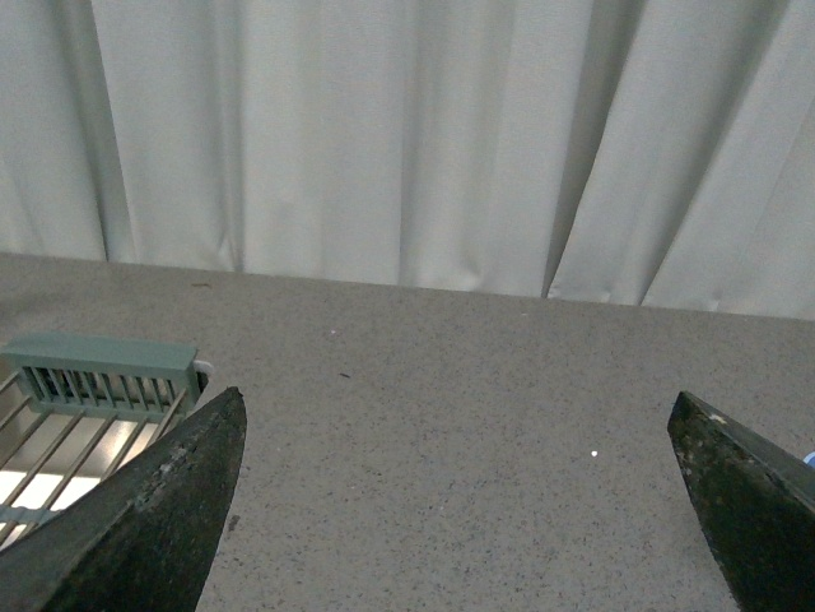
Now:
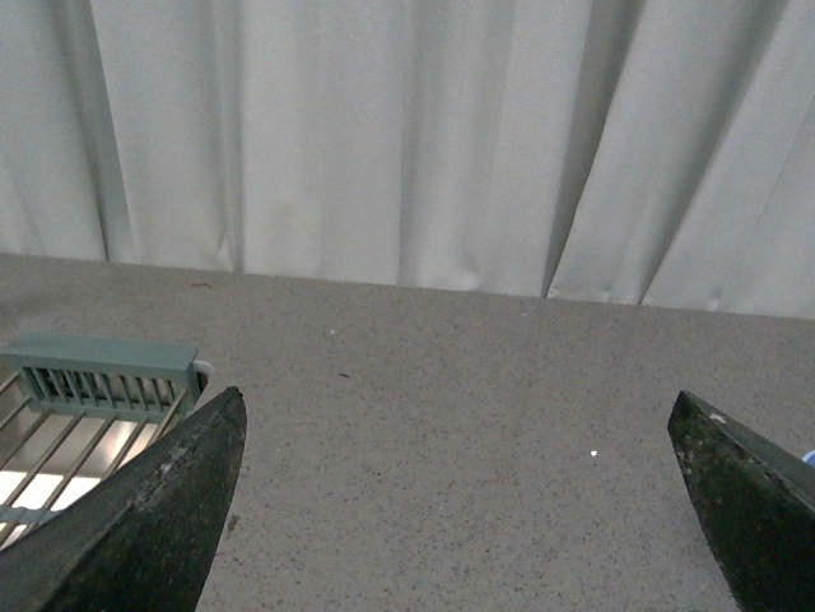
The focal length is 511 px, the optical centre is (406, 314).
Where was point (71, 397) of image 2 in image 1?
[71, 396]
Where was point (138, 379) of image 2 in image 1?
[138, 378]
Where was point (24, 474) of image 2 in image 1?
[24, 474]
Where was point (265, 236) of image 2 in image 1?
[265, 236]
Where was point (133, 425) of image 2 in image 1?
[132, 425]
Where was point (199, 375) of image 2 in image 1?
[199, 375]
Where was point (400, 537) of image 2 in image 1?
[401, 537]
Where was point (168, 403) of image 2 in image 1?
[168, 403]
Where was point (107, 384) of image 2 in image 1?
[107, 384]
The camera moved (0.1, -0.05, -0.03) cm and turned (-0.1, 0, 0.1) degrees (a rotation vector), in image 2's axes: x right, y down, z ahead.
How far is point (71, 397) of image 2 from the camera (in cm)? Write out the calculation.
Match in image 1: (71, 396)
Lens distortion: small
With the camera's turn undone = (71, 396) rotated by (0.1, 0, -0.1) degrees = (71, 396)
Disparity in y = 396 − 397 = -1 px, too small to triangulate
Depth by eye ≈ 52.4 cm
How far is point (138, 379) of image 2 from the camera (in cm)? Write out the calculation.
Match in image 1: (138, 378)
Lens distortion: small
With the camera's turn undone = (138, 378) rotated by (0.1, 0, -0.1) degrees = (138, 378)
Disparity in y = 378 − 379 = -1 px, too small to triangulate
Depth by eye ≈ 51.0 cm
